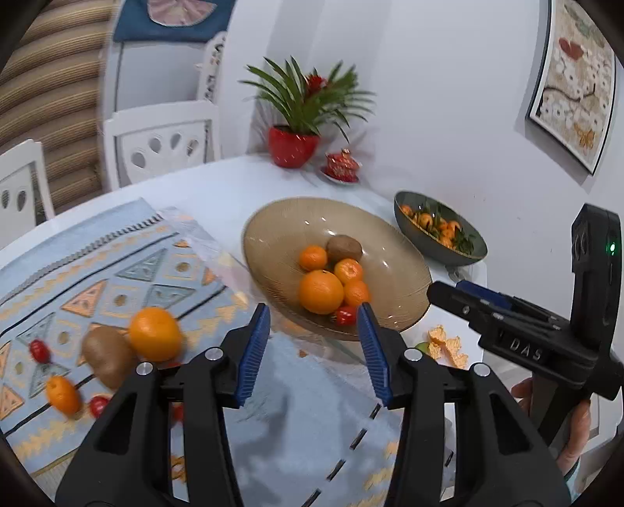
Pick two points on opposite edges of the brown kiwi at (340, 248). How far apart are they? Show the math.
True size ≈ 5.6 cm
Opposite edges: (326, 249), (361, 247)
Size in pixels = √((361 - 326)² + (249 - 247)²) = 35 px
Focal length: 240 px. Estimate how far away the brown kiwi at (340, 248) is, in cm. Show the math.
Depth = focal length · true size / size in pixels = 240 · 5.6 / 35 = 38.4 cm
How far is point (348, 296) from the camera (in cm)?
30.6
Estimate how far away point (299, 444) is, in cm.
16.9
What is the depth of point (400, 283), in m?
0.358
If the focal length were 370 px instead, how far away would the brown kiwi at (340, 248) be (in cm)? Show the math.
Depth = focal length · true size / size in pixels = 370 · 5.6 / 35 = 59.2 cm
